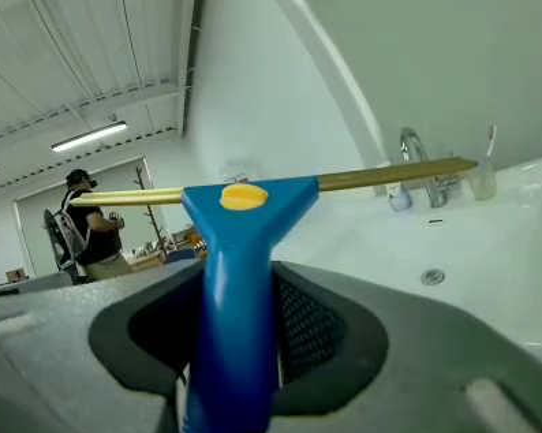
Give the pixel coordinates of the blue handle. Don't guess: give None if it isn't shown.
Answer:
(230, 333)
